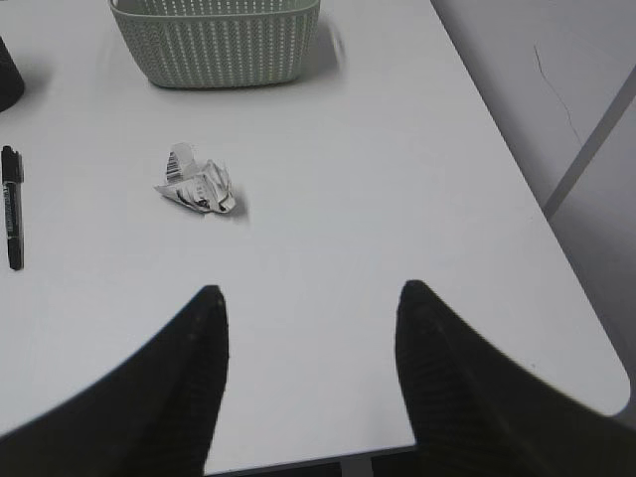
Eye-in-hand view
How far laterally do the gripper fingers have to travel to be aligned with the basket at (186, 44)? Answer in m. Something like 0.117 m left.
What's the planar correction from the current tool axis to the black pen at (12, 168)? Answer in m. It's 0.266 m left and 0.067 m down in the gripper's frame.
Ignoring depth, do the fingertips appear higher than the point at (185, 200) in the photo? No.
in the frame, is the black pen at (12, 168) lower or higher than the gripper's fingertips In the frame, the black pen at (12, 168) appears higher than the gripper's fingertips.
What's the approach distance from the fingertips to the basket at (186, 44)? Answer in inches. Around 16.1 in forward.
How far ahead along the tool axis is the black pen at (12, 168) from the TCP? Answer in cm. I'd say 32.9 cm.
